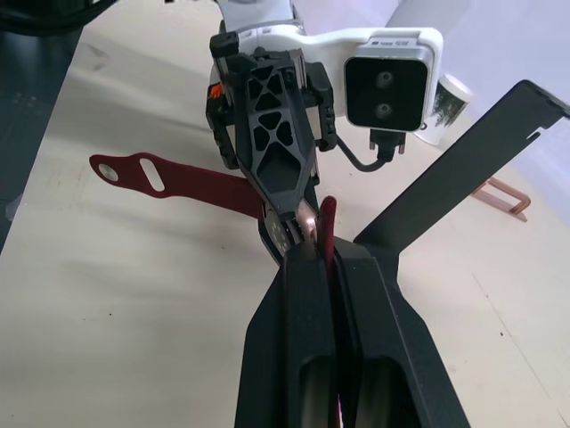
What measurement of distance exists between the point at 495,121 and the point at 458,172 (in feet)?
0.143

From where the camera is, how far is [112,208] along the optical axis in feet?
0.722

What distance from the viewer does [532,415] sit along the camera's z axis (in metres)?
0.275

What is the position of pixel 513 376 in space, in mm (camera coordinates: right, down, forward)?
(193, 138, 296)

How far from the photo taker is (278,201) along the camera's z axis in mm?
120

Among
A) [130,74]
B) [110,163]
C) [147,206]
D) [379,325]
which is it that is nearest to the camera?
[379,325]

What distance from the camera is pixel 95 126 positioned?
0.860 feet

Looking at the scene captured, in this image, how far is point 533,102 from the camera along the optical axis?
19.6 cm

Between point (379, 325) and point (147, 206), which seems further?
point (147, 206)

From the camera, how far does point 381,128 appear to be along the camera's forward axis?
0.204m

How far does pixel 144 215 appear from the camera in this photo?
0.228 meters

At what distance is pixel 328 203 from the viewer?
83mm

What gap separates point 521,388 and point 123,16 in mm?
544

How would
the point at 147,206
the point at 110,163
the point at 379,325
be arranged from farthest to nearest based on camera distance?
the point at 147,206 > the point at 110,163 > the point at 379,325

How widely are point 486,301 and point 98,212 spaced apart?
361 millimetres

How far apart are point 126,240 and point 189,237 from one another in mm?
39

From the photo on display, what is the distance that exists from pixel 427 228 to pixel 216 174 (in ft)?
0.689

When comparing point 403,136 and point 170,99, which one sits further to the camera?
point 170,99

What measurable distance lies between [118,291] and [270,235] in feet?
0.328

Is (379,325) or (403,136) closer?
(379,325)

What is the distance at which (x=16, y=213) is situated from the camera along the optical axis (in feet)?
0.621

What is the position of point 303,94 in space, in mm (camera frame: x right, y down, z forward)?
(8, -58, 171)

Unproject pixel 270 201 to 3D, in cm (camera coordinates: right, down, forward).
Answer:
(-0.5, -0.4, 12.2)
